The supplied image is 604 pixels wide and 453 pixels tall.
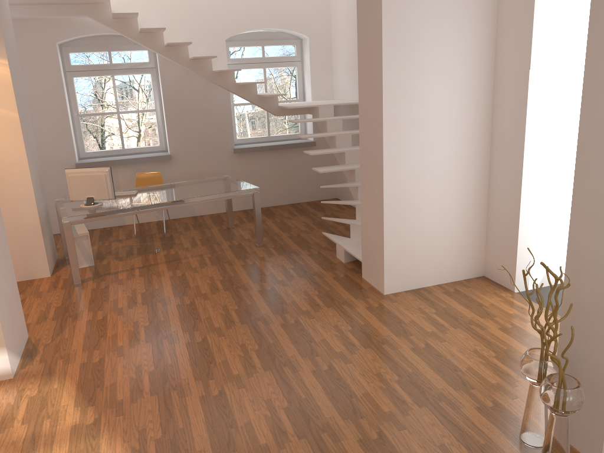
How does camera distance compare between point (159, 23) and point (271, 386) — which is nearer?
point (271, 386)

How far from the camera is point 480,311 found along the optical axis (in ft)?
14.9

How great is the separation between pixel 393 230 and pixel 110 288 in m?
2.99

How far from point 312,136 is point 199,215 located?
8.30 ft

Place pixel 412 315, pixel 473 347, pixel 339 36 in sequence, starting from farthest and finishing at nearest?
pixel 339 36
pixel 412 315
pixel 473 347

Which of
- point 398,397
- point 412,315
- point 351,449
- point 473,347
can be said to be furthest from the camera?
point 412,315

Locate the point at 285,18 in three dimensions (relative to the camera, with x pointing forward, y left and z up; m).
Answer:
(7.90, 0.24, 3.14)

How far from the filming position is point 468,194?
499cm

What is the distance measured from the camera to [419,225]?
16.1 feet

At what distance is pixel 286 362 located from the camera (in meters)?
3.89

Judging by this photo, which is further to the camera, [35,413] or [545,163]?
[545,163]

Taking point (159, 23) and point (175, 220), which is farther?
point (175, 220)

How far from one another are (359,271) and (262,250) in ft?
4.58

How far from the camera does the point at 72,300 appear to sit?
17.1ft

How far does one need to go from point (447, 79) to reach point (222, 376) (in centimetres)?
313

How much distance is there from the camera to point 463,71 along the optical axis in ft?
15.2

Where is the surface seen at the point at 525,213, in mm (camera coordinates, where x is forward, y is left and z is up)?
(4692, -2008, 119)

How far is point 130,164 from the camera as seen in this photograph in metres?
7.71

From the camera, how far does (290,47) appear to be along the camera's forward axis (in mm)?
10110

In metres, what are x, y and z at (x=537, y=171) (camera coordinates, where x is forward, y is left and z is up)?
(4.61, -2.07, 0.49)

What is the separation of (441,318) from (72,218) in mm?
3827

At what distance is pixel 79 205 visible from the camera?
5944mm

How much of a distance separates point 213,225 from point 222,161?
1.11m
